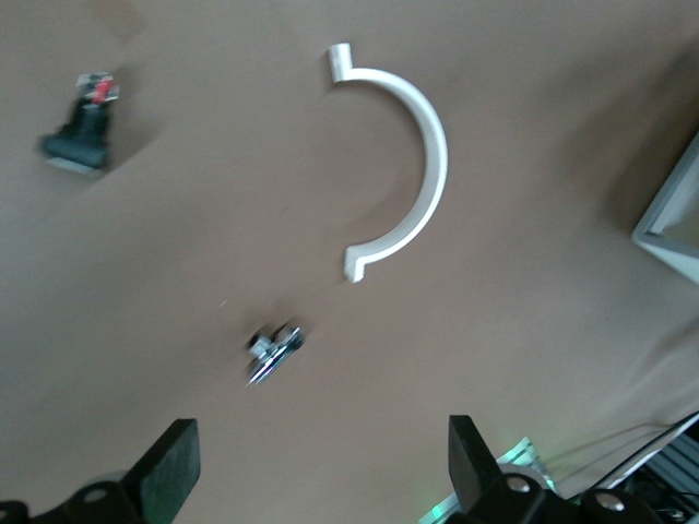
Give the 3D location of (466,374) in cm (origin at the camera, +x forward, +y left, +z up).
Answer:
(50.3, -13.6, -12.9)

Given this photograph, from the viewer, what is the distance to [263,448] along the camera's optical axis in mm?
441

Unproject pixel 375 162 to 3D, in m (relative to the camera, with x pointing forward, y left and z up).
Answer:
(0.371, -0.020, 0.092)

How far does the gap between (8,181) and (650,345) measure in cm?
75.8

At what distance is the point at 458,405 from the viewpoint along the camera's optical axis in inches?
20.36

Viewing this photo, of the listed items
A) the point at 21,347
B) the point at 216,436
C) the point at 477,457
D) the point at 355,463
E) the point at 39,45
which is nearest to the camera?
the point at 477,457

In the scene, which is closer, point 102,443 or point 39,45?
point 39,45

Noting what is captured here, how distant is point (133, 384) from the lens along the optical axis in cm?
36.9

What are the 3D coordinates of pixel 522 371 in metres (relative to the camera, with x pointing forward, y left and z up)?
(0.535, -0.215, -0.133)

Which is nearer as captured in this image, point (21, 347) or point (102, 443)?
point (21, 347)

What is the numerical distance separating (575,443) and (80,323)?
664mm

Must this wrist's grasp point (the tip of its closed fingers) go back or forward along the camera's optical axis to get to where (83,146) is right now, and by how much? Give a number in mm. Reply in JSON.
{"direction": "forward", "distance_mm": 94}

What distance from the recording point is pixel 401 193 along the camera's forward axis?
391 millimetres

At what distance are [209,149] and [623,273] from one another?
509 mm

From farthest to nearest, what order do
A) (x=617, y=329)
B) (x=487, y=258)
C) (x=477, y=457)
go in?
(x=617, y=329)
(x=487, y=258)
(x=477, y=457)

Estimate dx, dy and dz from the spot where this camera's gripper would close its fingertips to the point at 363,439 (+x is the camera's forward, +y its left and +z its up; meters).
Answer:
(0.320, -0.022, -0.136)

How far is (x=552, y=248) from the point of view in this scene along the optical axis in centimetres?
47.7

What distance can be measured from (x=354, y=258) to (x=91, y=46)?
0.807 ft

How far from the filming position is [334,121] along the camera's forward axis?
347 millimetres

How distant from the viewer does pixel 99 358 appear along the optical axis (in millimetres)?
351

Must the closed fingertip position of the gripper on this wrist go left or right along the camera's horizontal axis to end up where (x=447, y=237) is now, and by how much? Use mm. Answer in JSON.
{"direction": "right", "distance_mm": 105}

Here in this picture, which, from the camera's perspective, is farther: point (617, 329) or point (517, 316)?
point (617, 329)

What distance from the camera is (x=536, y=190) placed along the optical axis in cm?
44.1

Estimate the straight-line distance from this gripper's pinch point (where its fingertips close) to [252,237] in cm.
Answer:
22.5

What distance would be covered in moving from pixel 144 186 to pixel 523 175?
13.81 inches

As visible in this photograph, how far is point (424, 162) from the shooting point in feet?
1.269

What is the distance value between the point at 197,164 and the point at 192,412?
0.758 ft
